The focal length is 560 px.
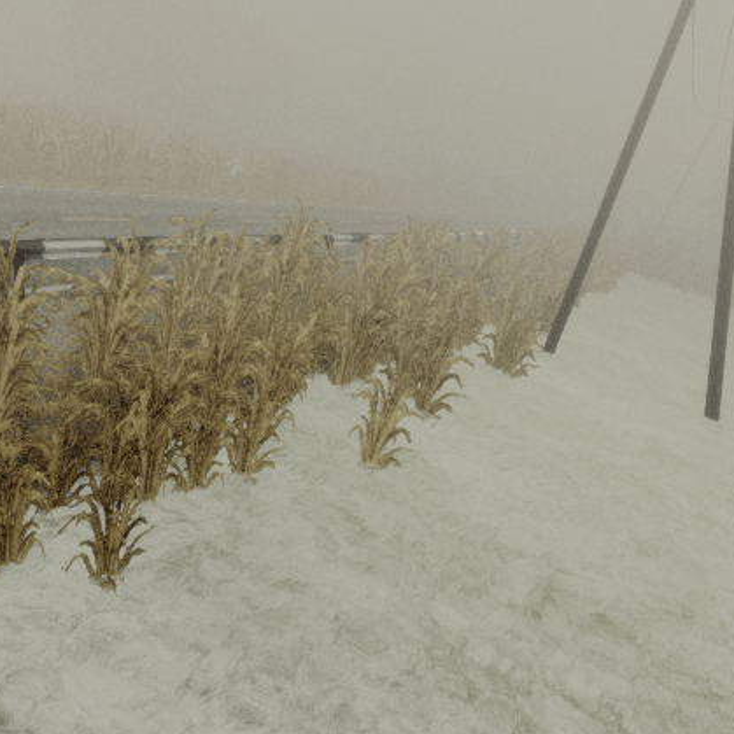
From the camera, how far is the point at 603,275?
24489 millimetres

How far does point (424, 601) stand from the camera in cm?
555

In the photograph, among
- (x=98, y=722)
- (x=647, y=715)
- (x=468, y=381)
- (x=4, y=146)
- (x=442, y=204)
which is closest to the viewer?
(x=98, y=722)

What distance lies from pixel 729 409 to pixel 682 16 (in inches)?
376

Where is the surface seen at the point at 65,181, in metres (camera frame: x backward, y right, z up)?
(-18.29, -9.69, 5.98)

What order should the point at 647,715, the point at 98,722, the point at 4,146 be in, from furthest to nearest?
the point at 4,146
the point at 647,715
the point at 98,722

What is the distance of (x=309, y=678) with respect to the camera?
176 inches

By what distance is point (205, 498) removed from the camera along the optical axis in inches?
242

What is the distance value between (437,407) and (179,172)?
1858cm

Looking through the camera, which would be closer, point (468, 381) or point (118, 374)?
point (118, 374)

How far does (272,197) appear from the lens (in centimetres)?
2688

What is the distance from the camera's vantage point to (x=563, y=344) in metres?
17.0

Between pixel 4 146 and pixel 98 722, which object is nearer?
pixel 98 722

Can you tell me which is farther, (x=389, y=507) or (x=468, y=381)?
(x=468, y=381)

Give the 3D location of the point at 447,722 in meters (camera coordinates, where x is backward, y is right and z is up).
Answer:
(-4.42, 0.64, -2.80)

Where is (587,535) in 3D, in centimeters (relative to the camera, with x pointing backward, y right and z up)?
(-735, 292, -222)

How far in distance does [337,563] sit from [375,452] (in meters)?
1.60

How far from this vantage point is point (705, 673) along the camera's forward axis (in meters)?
5.57

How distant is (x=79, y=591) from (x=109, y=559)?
1.93 ft

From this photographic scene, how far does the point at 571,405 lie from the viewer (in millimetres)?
11814

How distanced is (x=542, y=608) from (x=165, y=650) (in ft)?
12.2
